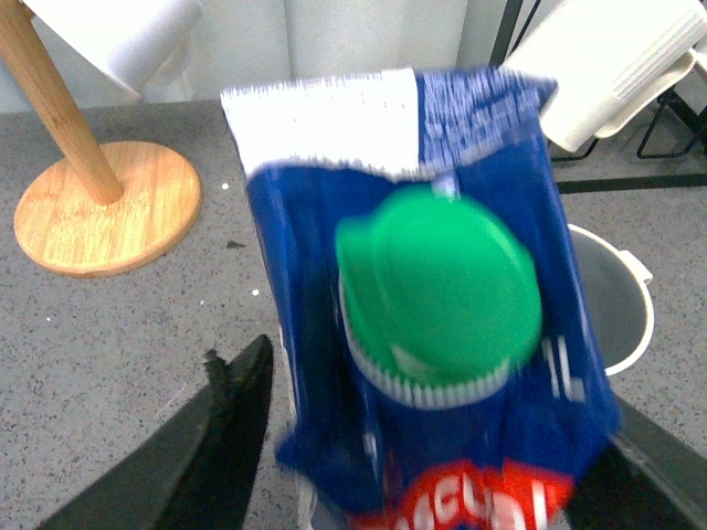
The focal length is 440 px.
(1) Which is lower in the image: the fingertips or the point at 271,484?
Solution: The point at 271,484
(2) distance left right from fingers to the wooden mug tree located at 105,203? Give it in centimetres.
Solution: 19.0 left
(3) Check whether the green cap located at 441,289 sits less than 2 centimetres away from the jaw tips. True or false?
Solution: False
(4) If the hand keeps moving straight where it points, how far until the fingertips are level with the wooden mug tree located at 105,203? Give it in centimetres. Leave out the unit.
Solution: 22.3
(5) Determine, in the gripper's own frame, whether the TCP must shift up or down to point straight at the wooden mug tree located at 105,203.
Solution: down
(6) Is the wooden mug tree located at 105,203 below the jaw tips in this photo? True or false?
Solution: False
